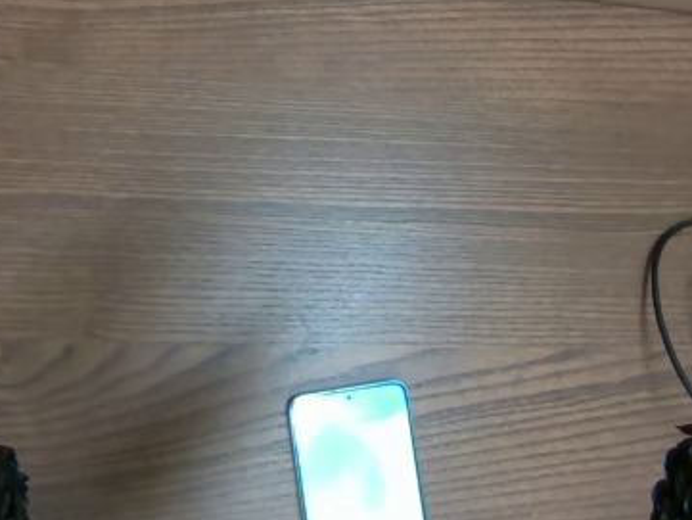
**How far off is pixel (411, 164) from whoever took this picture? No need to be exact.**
Approximately 17 in.

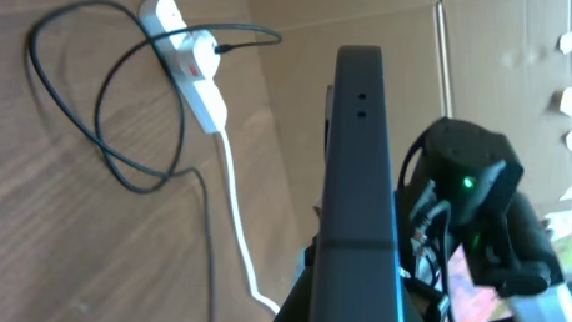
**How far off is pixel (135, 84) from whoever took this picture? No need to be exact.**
Approximately 19 in.

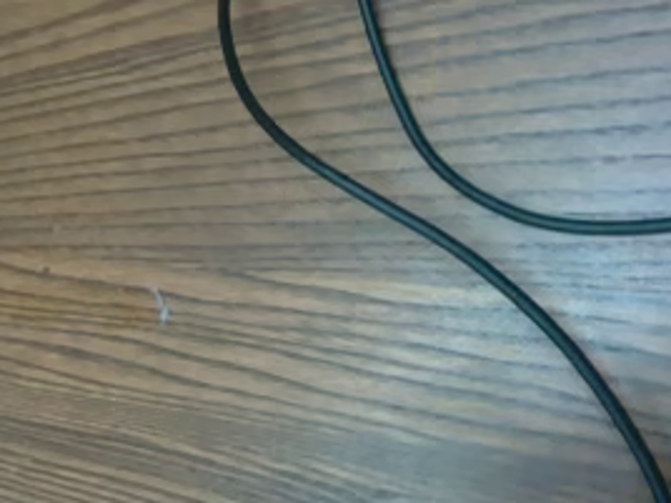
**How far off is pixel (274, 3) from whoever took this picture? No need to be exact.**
Approximately 13 in.

